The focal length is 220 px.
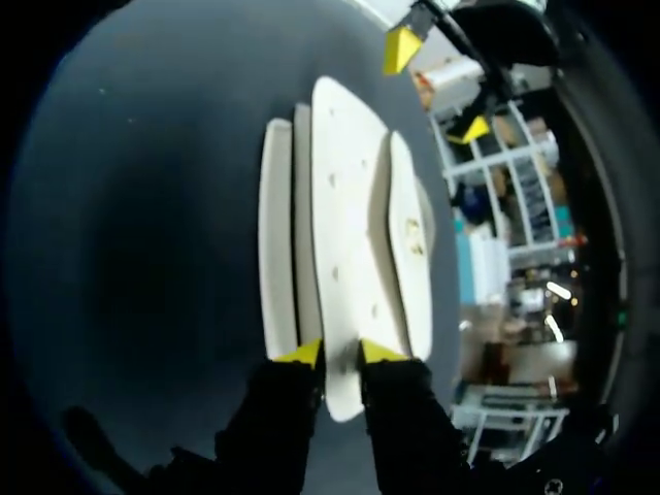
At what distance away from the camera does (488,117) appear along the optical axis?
0.492 ft

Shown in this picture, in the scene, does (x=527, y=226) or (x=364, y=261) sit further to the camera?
(x=527, y=226)

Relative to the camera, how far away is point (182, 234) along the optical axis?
102 millimetres

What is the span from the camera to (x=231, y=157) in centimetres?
12.7

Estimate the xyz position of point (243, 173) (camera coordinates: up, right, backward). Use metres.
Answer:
(0.057, -0.067, -0.133)

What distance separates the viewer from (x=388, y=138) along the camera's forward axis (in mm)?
164

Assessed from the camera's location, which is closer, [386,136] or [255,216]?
[255,216]

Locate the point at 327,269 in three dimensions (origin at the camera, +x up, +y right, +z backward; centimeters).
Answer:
(-0.6, -0.6, -9.7)

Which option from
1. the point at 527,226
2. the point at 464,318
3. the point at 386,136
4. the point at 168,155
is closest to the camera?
the point at 168,155

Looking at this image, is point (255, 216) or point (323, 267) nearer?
point (323, 267)

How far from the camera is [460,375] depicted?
2647 millimetres

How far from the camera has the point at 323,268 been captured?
95 mm

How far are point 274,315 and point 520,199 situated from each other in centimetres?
281.4

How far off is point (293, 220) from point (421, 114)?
495mm

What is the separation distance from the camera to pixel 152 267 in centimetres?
8.7

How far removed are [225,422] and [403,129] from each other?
1.463 feet

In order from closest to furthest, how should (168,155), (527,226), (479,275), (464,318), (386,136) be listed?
(168,155)
(386,136)
(479,275)
(527,226)
(464,318)

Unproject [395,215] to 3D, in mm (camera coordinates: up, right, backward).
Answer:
(27, 36, -140)

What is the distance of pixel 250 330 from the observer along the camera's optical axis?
0.405 feet

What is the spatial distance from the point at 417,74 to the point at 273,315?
3413 millimetres

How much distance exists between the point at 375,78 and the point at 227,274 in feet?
1.348

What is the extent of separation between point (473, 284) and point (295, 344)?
1.635 metres

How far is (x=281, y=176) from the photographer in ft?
0.463
